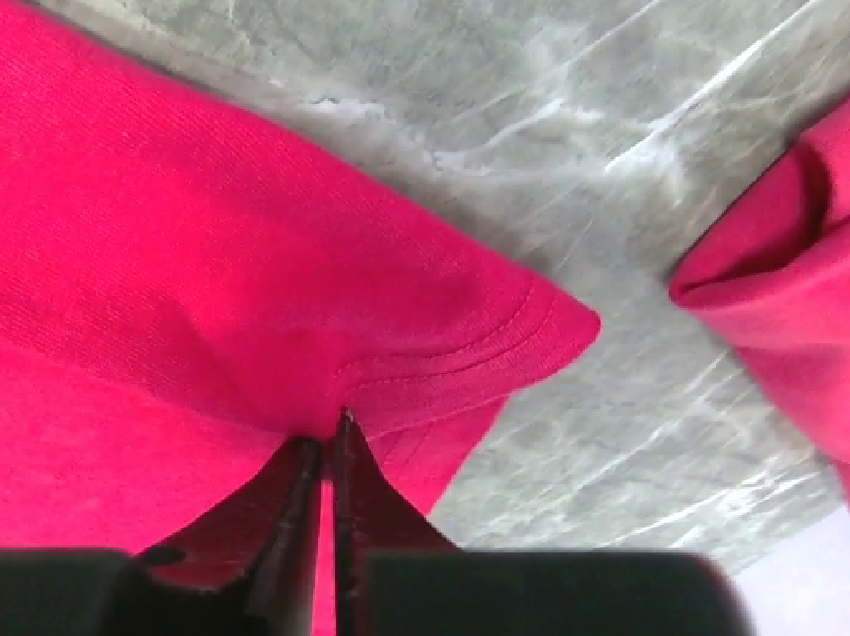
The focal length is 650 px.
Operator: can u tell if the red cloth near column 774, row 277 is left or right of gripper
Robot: Looks like right.
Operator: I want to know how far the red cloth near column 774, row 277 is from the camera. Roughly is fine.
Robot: It's roughly 13 centimeters from the lens.
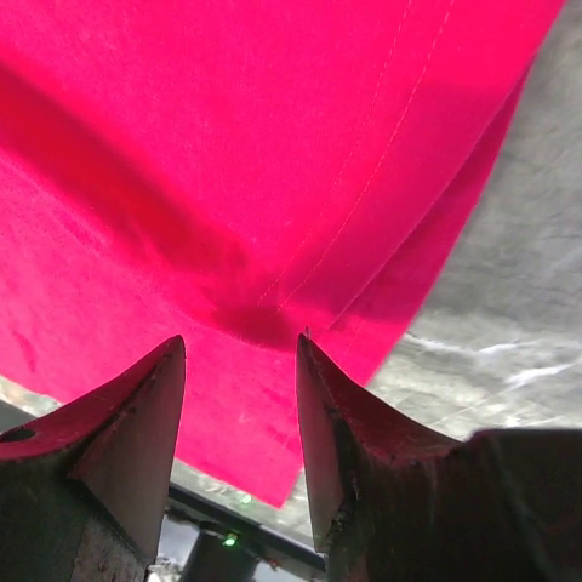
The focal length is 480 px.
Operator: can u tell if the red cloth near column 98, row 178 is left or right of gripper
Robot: Looks like left.
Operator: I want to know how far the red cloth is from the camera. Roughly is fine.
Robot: It's roughly 14 centimeters from the lens.
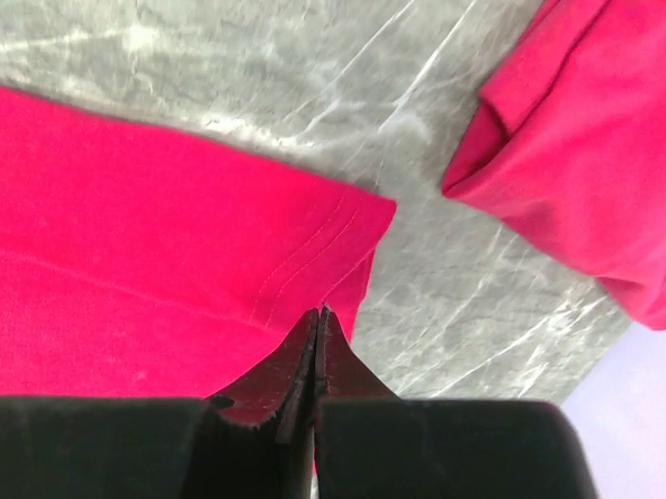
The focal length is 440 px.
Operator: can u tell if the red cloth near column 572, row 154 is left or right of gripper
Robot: Looks like right.
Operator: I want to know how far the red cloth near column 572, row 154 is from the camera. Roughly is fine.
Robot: It's roughly 17 centimeters from the lens.
